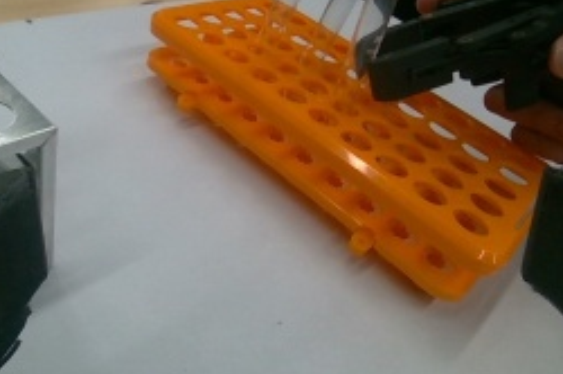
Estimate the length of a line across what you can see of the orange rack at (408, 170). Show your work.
Physical span ~ 23.6 cm
Edges: (152, 26), (516, 246)
Span in the image = sqrt((516 - 152)**2 + (246 - 26)**2) = 425 px
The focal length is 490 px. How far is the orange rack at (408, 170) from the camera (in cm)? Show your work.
Distance from the camera = focal length * physical span / span in the image = 490 * 23.6 / 425 = 27.2 cm
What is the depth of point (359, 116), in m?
0.28
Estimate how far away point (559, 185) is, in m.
0.09
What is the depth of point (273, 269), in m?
0.24
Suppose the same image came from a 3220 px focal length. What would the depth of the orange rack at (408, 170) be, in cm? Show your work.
Distance from the camera = focal length * physical span / span in the image = 3220 * 23.6 / 425 = 178.8 cm
